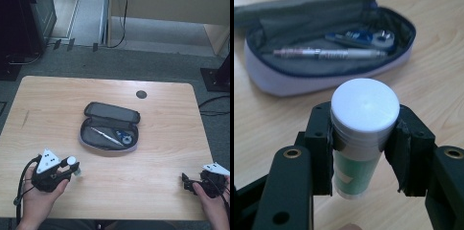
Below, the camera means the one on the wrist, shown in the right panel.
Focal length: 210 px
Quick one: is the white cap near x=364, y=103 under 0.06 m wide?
yes
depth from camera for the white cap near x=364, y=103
Around 0.092 m.
